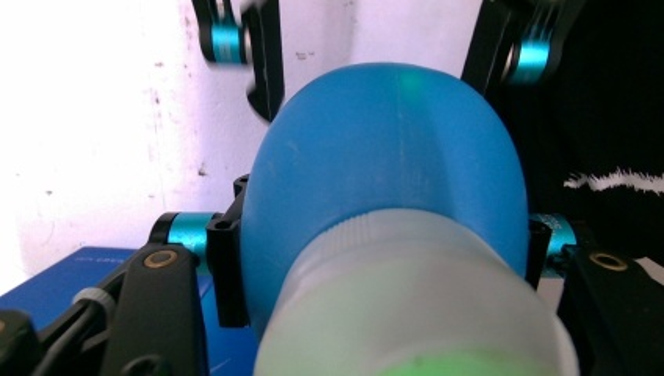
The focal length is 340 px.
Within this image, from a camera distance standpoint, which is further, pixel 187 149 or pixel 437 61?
pixel 187 149

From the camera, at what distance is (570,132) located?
339 mm

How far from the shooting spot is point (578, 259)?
0.084 meters

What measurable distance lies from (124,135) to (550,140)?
0.419 metres

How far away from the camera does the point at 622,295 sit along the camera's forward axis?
0.072m

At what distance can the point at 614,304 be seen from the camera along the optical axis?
0.070m

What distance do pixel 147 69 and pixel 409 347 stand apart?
13.10 inches

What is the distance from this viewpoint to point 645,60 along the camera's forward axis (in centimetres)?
30.5

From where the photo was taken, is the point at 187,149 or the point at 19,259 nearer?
the point at 187,149

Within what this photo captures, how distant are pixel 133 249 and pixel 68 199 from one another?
3.13 inches

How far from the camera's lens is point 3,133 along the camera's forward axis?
1.040 ft

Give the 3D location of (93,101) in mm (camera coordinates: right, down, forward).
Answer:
(-219, -79, 308)

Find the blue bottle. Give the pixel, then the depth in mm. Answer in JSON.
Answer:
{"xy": [384, 174], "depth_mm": 80}

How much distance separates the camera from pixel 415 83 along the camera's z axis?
88 millimetres

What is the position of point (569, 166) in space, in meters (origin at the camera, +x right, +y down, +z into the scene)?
(0.245, -0.022, 0.349)

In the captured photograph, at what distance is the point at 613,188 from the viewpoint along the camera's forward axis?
0.334 meters

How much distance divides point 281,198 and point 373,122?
30 millimetres

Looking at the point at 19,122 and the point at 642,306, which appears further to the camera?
the point at 19,122
